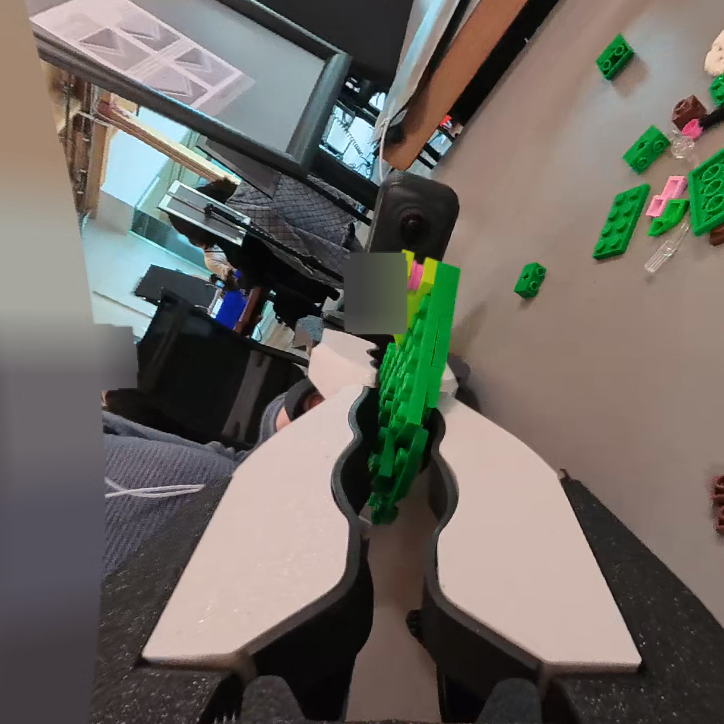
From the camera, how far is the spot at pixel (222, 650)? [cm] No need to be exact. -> roughly 6 cm
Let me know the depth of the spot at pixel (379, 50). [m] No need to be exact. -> roughly 0.82 m
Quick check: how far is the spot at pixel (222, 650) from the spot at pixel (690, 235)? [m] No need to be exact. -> roughly 0.21 m
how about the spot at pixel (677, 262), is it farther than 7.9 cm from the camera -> yes
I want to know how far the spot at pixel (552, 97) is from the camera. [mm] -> roughly 349 mm
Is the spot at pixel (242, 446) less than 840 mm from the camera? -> no
